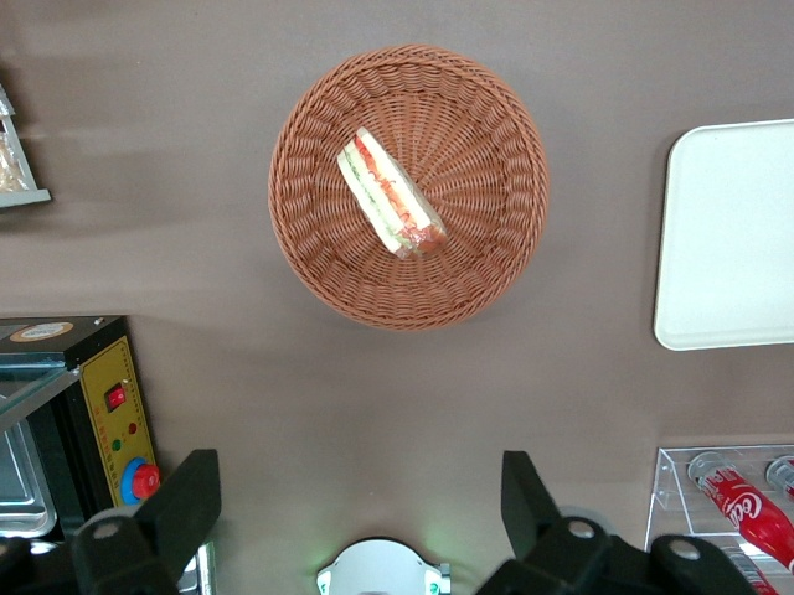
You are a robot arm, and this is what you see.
Prompt: Give the vector from the gripper fingertips to the sandwich in cm, in the camera frame with x right, y down, z forward.
Response: (0.1, -15.5, 29.4)

